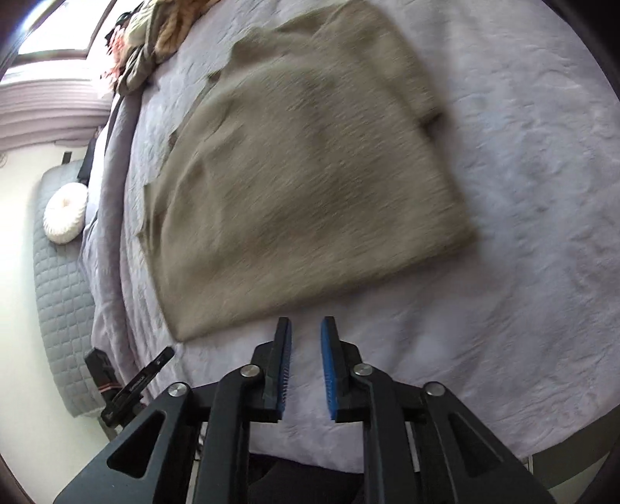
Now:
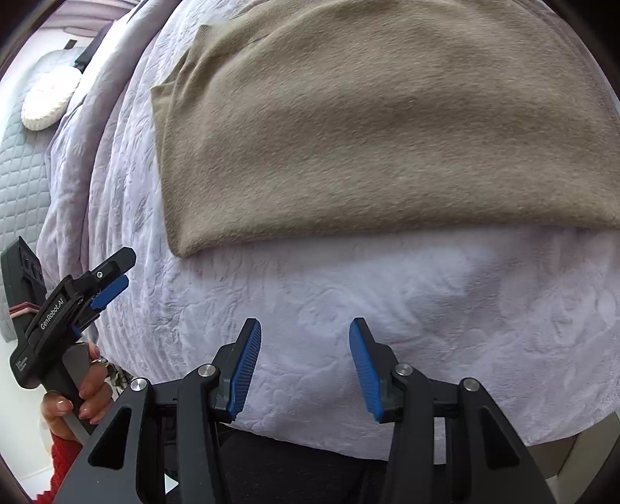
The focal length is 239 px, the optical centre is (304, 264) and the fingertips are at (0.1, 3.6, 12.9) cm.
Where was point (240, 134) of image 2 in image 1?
[189, 265]
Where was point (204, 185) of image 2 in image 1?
[178, 302]
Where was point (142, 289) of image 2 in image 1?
[171, 363]
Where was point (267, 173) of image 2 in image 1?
[211, 286]
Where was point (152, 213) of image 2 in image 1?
[163, 317]
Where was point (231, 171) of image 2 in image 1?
[192, 289]
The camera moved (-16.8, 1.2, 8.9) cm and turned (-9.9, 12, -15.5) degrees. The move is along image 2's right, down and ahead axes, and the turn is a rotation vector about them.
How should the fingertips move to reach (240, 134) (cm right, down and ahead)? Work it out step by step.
Match in image 1: (189, 265)
Lens distortion: too large to triangulate
Estimated depth: about 16.0 cm
Right of the camera: about -5.0 cm
Down from the camera: about -10.0 cm
Offset = (right, down, depth) - fingertips = (-5.0, -10.0, 16.0) - (0.1, 3.6, 12.9) = (-5.1, -13.6, 3.1) cm
Between the fingers? no
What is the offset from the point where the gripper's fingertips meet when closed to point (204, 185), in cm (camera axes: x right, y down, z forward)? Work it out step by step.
Match in image 1: (178, 302)
Lens distortion: too large to triangulate
Estimated depth: about 18.2 cm
Right of the camera: about -8.4 cm
Down from the camera: about -6.7 cm
Offset = (right, down, depth) - fingertips = (-8.4, -6.7, 18.2) - (0.1, 3.6, 12.9) = (-8.5, -10.3, 5.3) cm
Between the fingers? no
